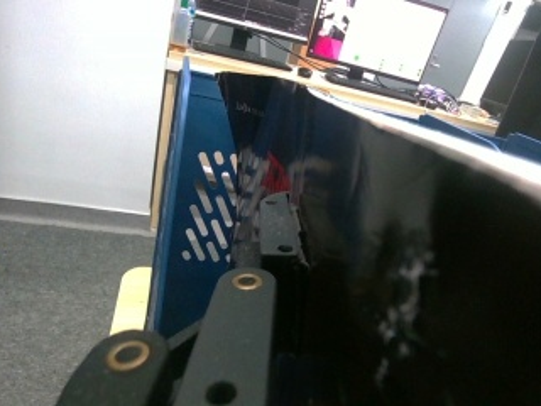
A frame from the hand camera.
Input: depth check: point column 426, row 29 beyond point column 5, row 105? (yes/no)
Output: Yes
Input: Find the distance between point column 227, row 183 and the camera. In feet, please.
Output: About 0.8 ft
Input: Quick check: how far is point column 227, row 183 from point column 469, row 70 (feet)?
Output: About 11.0 ft
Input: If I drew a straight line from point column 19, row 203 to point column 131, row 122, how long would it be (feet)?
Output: About 1.8 ft
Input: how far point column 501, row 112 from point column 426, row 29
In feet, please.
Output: About 2.5 ft
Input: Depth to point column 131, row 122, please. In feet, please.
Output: About 4.6 ft
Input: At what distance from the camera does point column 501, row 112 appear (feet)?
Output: About 7.0 ft
